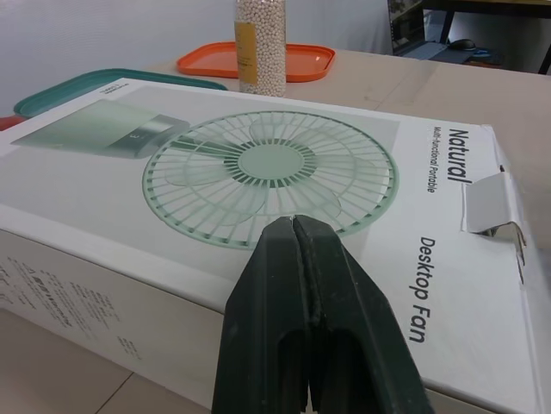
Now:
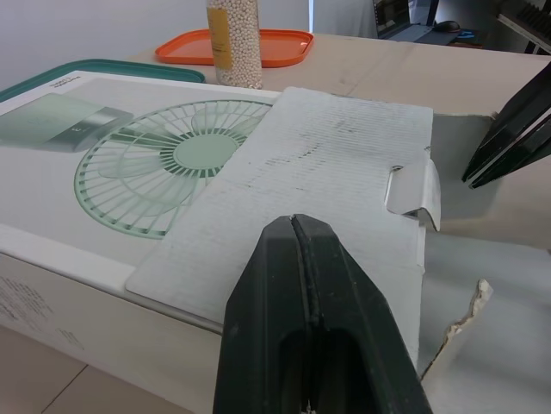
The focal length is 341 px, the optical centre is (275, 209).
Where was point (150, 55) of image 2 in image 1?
[169, 66]
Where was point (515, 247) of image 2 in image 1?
out of view
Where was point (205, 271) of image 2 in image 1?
hidden
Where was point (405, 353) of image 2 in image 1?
on the gripper
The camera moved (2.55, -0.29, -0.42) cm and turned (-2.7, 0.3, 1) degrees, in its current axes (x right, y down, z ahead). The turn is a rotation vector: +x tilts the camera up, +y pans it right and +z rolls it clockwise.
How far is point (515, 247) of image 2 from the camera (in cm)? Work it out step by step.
Match in image 1: out of view, so can't triangulate
Depth ~ 22.2 cm
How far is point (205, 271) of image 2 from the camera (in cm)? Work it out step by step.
Match in image 1: hidden, so can't triangulate
Depth ~ 10.0 cm
